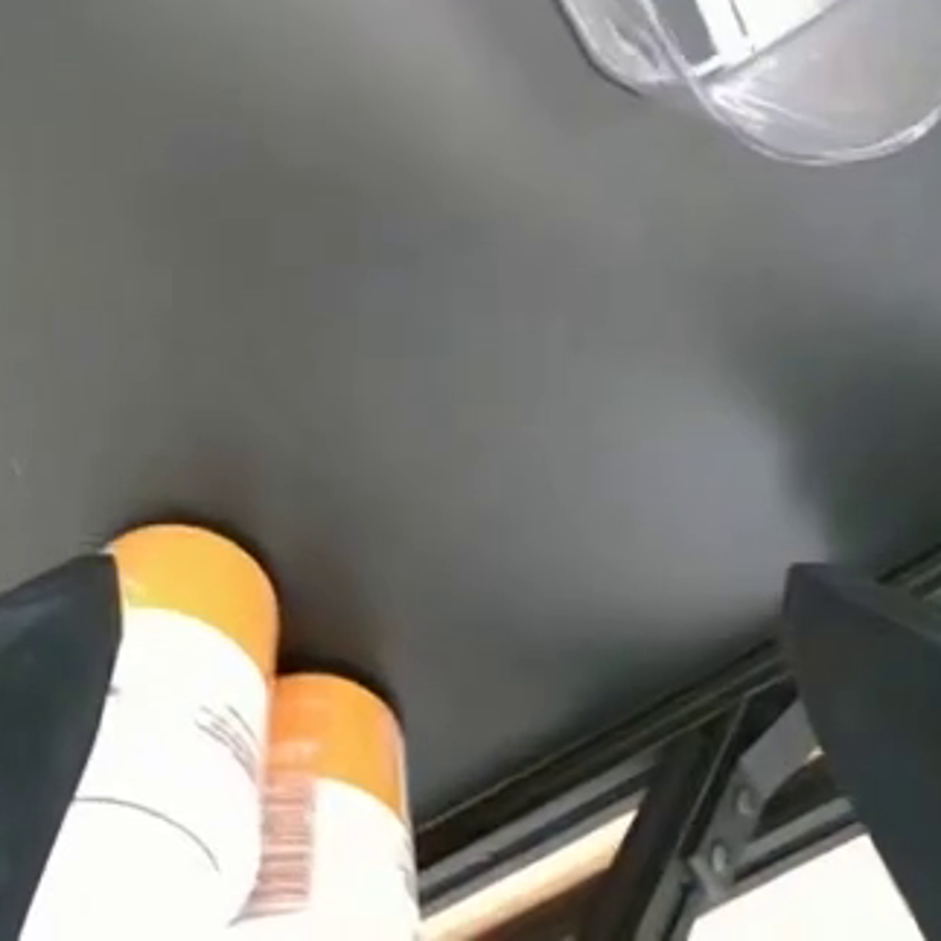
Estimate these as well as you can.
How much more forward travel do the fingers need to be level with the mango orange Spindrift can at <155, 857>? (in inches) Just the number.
2.3

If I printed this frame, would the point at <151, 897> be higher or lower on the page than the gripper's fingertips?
lower

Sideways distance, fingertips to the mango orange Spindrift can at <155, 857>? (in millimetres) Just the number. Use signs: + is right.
-54

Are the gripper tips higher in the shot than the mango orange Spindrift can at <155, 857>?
yes

